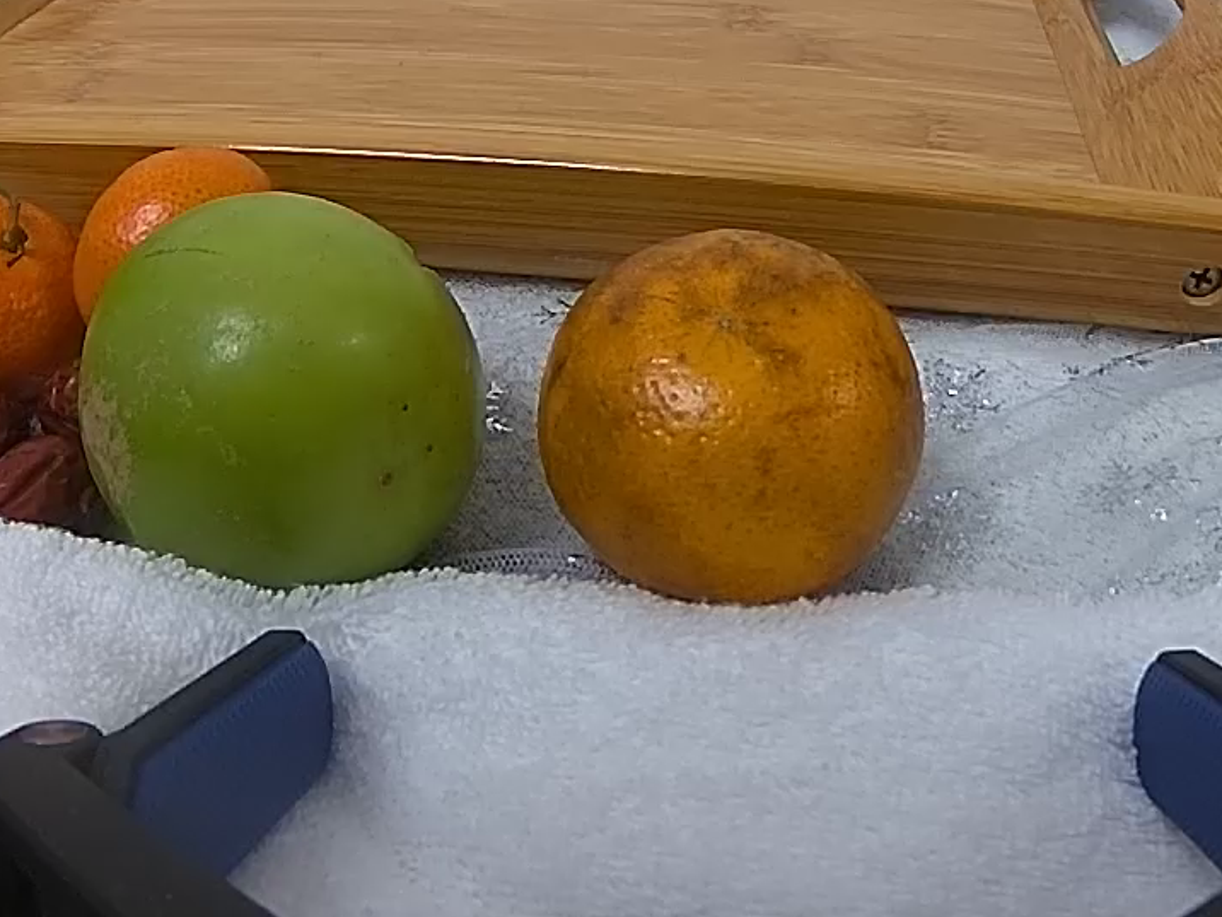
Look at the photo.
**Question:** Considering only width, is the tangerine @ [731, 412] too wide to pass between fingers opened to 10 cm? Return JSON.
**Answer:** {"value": false}

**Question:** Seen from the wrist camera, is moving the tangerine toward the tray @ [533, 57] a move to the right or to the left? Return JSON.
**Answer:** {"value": "left"}

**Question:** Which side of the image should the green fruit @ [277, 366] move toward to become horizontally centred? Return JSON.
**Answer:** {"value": "right"}

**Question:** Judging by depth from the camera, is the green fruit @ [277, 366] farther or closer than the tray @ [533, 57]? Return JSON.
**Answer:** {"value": "closer"}

